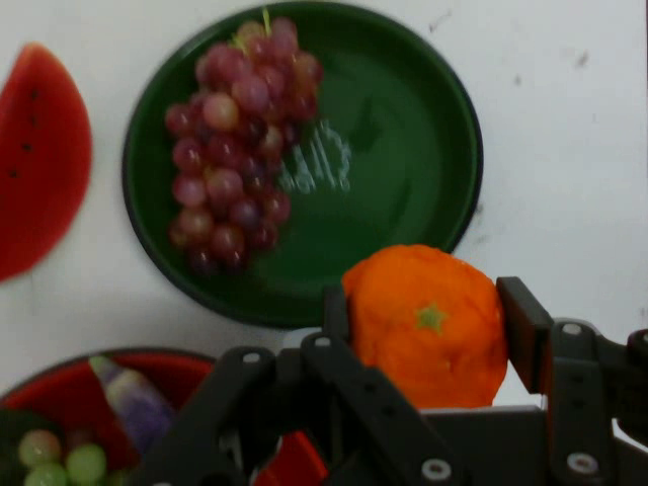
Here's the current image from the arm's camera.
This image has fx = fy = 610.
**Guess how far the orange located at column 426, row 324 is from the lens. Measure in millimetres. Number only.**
170

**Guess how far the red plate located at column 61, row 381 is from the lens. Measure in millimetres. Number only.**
339

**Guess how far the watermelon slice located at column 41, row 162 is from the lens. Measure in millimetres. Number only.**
365

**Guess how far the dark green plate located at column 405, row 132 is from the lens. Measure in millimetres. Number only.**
407

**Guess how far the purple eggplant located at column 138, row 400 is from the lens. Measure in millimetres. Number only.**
324

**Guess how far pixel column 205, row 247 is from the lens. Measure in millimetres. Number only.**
365

